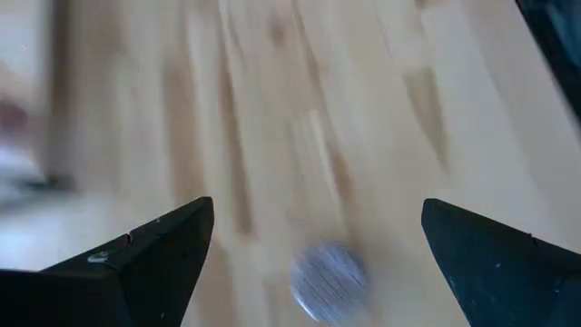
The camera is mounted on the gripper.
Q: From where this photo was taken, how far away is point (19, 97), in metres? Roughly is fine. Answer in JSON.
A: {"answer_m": 0.34}
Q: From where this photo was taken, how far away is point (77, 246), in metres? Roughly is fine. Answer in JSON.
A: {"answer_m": 0.33}
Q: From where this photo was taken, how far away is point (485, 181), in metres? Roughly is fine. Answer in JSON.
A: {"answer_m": 0.28}
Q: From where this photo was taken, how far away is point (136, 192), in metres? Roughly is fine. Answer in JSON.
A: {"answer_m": 0.34}
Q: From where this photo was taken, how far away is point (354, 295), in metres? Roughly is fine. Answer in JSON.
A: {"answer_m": 0.27}
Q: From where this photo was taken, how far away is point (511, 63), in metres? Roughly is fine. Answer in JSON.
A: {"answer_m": 0.30}
